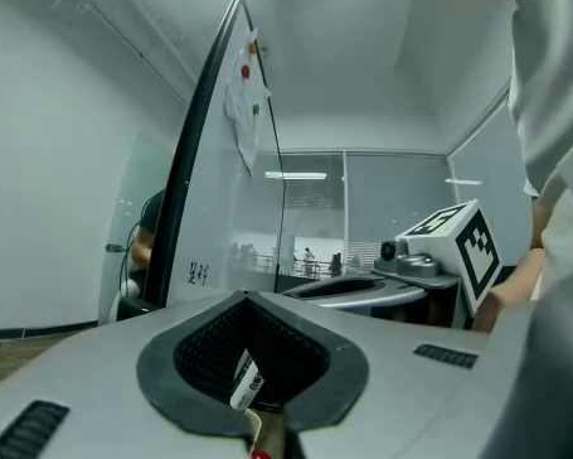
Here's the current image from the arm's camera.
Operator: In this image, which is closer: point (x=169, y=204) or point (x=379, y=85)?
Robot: Point (x=169, y=204)
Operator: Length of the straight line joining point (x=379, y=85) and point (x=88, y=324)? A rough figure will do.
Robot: 455 cm
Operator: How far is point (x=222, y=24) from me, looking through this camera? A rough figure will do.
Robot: 19 cm
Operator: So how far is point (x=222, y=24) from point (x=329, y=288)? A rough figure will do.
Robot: 41 cm
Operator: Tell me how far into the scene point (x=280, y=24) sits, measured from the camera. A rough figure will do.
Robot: 144 cm
